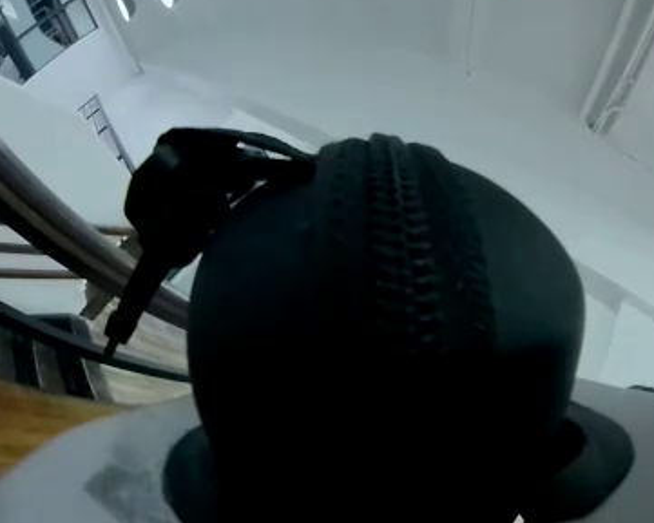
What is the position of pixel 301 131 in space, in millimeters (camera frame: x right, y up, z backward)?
(-229, 1008, -2032)

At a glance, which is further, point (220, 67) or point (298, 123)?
point (220, 67)

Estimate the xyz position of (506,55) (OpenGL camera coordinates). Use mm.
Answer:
(1386, 1707, -1543)

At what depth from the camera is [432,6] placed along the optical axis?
1621 millimetres

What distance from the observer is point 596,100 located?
3.614 ft

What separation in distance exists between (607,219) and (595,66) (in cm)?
121.2

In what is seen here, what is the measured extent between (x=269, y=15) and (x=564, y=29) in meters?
3.484

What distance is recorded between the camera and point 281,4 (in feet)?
8.647

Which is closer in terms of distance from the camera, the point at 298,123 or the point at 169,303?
the point at 169,303

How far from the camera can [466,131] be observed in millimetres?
1512

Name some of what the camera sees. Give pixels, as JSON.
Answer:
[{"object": "glasses case", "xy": [383, 370]}]

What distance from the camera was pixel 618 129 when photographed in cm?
108.4

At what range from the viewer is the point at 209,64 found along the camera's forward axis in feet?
9.953

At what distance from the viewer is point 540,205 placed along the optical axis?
115.0cm

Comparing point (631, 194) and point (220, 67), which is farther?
point (220, 67)

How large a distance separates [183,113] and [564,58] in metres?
4.035

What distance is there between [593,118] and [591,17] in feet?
2.444

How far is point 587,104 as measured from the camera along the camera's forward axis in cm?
116.8
